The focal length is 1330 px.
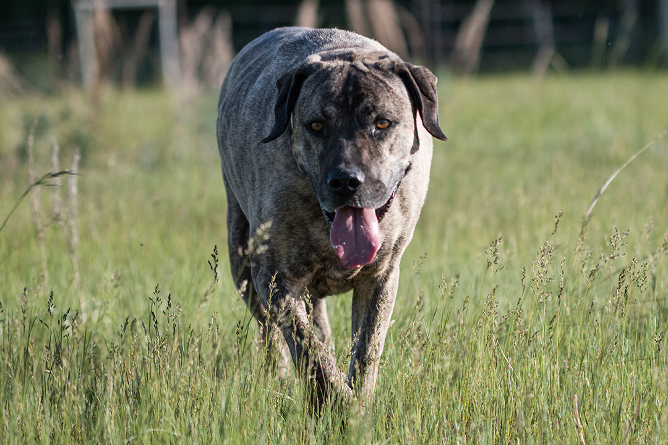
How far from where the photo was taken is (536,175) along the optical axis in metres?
15.3

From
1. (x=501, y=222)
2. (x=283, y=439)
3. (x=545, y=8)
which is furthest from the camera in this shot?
(x=545, y=8)

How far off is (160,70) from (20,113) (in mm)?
17351

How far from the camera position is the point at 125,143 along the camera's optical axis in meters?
20.5

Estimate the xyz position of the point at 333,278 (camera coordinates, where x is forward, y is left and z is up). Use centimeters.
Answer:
(668, 0, -28)

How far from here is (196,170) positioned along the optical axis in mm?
16703

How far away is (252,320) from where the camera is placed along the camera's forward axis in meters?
8.76

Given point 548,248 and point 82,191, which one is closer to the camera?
point 548,248

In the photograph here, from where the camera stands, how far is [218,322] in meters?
6.83

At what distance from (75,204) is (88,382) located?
10.4 feet

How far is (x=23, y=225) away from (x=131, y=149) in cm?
767

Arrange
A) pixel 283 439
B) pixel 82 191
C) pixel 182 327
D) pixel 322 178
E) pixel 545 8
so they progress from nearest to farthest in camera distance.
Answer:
pixel 283 439 < pixel 322 178 < pixel 182 327 < pixel 82 191 < pixel 545 8

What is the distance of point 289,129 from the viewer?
667cm

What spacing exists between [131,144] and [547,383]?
15.5 metres

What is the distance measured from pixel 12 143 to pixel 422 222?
917 cm

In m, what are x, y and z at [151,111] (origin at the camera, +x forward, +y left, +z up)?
(27.95, 3.82, 2.33)

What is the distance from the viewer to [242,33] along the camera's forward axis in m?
54.4

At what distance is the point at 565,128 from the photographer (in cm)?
2098

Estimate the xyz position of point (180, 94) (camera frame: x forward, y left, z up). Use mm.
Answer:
(21500, 2476, 2058)

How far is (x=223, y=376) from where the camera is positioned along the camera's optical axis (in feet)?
20.0

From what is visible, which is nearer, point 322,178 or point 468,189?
point 322,178

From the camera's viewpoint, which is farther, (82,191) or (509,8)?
(509,8)

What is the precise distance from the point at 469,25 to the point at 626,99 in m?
7.30
